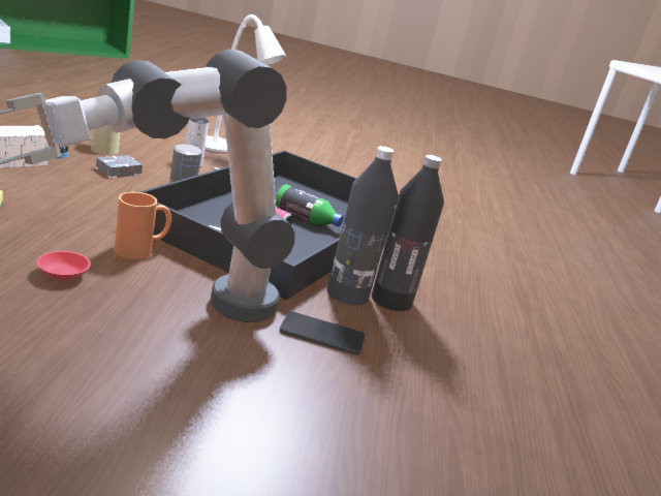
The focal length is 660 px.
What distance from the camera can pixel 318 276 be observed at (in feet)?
4.508

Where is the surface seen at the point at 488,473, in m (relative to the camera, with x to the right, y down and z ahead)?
(0.226, 0.324, 0.951)

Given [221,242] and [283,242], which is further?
[221,242]

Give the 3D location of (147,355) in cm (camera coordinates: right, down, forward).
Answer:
(-28.3, 16.7, 102.5)

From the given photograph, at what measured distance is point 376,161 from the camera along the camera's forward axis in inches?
48.22

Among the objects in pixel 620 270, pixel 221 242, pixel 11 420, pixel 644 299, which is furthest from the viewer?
pixel 620 270

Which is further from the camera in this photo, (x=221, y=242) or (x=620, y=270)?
(x=620, y=270)

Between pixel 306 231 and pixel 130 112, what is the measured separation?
0.682 metres

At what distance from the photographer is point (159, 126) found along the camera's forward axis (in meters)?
0.996

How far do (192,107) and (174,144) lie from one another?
1.004 meters

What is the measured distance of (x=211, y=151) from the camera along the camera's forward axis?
1.969 meters

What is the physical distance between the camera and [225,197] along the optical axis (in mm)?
1665

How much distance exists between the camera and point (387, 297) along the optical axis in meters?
1.323

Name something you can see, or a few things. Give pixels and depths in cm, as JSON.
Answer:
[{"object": "bottle", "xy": [364, 231], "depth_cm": 124.7}, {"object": "phone", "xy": [322, 333], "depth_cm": 118.0}]

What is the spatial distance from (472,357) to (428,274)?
0.324 meters

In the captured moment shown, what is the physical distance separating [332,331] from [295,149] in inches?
43.51

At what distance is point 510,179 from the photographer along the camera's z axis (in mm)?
2434

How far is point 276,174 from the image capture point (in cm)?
188.6
